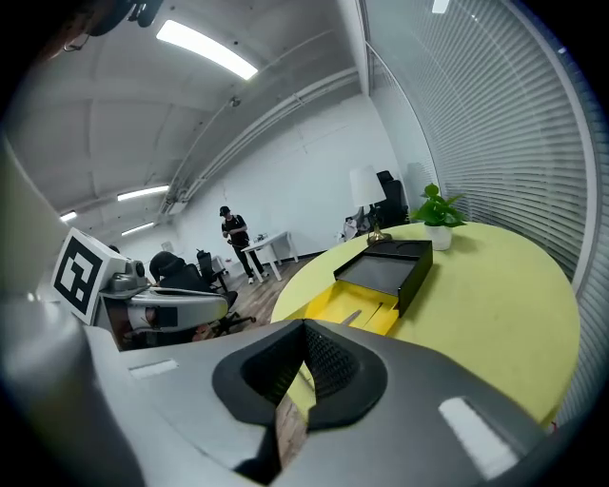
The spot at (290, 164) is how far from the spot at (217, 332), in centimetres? Around 300.5 cm.
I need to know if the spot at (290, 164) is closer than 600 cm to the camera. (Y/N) Y.
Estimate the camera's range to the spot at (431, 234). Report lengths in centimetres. About 40.8 cm.
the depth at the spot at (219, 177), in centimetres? The depth is 334.9 cm.
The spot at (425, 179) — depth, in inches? That's 41.7 in.
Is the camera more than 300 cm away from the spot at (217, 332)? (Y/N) N.
